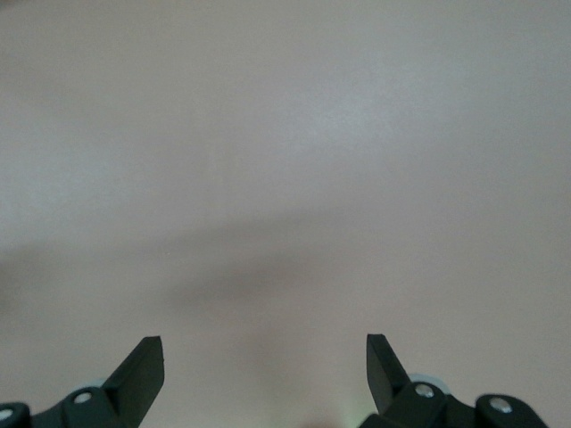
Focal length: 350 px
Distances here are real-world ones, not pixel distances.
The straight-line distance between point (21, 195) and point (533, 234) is 946 millimeters.
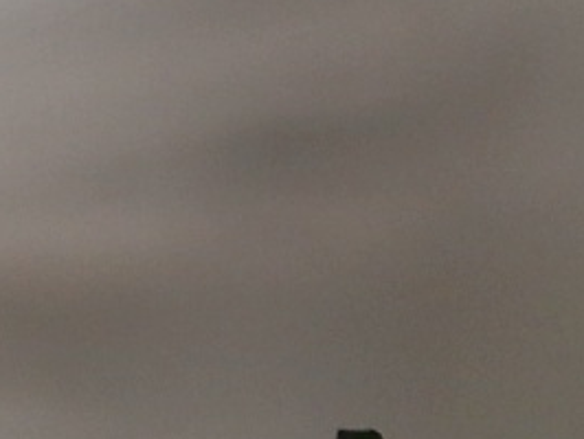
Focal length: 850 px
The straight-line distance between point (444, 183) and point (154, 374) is 197 millimeters.
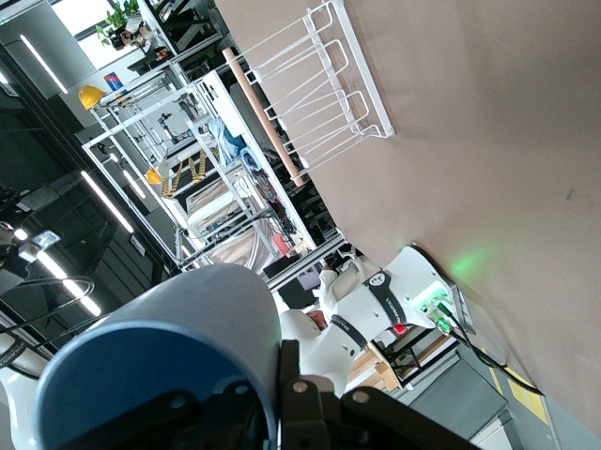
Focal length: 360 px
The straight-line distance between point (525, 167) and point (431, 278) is 423 millimeters.
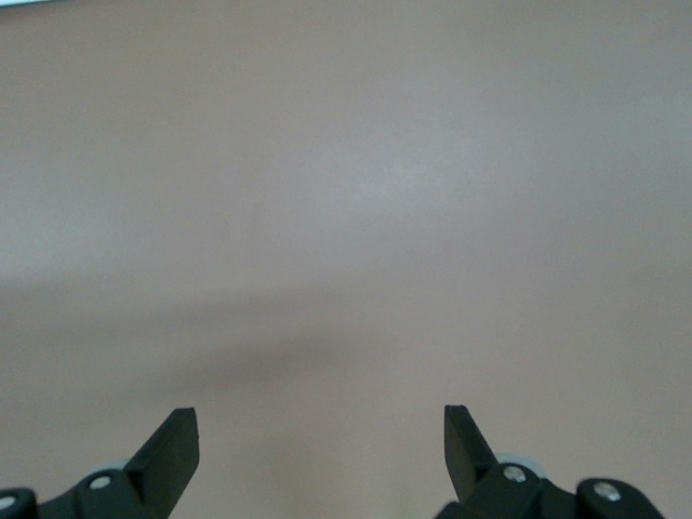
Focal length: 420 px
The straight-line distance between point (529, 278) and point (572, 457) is 298 millimeters.
